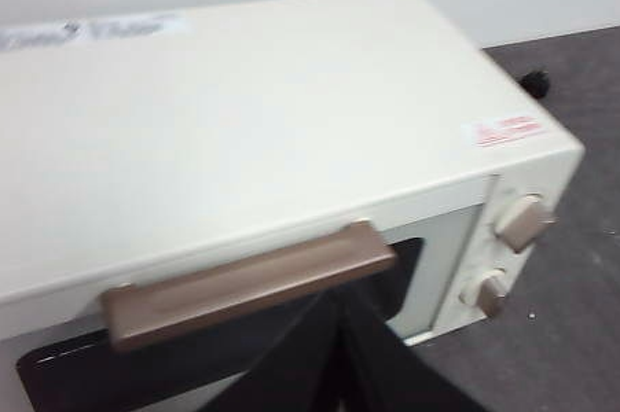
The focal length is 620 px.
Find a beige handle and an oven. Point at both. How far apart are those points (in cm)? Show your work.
Beige handle: pixel (250, 283), depth ≈ 28.4 cm
Oven: pixel (206, 128), depth ≈ 33.5 cm
Offset across the image ≈ 8.1 cm
Depth offset = 33.5 - 28.4 = 5.1 cm
Distance = √(offset across the image² + depth offset²) = √(8.1² + 5.1²) = 9.6 cm
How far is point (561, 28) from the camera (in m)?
0.888
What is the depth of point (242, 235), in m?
0.287
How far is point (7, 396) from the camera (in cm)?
29.8
